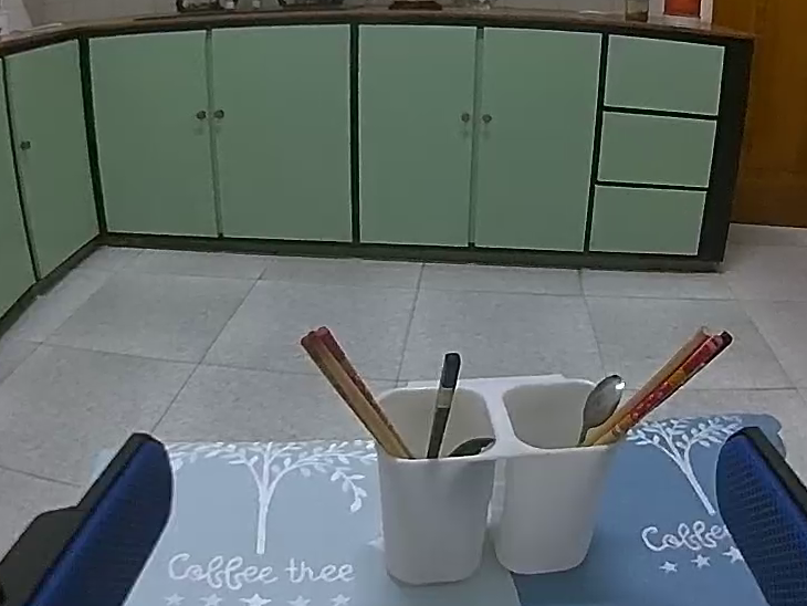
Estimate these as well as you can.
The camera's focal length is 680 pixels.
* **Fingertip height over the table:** 0.292 meters.
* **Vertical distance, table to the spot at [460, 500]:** 0.083 meters.
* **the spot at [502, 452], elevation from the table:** 0.119 meters.
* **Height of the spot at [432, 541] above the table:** 0.046 meters.
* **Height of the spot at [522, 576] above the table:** 0.000 meters.
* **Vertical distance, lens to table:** 0.374 meters.
